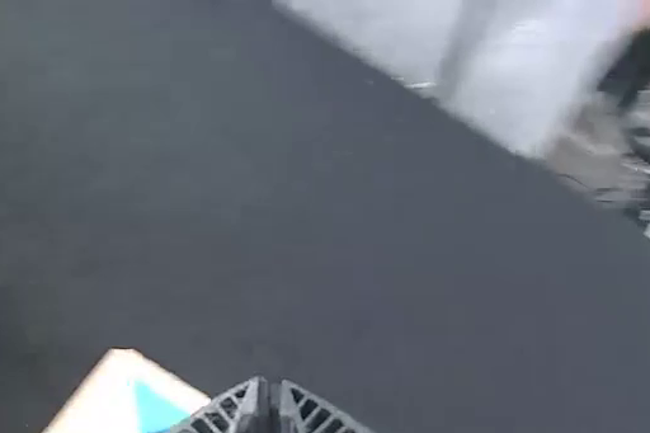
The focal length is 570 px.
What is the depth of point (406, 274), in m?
0.366
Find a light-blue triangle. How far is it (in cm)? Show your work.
Pixel: (158, 413)
Opposite edges: (139, 431), (163, 397)
Apparent size = sqrt((163 - 139)^2 + (431 - 397)^2) = 42 px
Real size: about 2.1 cm
Depth = focal length * real size / apparent size = 570 * 2.1 / 42 = 28.5 cm
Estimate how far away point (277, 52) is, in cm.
41.4
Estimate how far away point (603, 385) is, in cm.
36.4
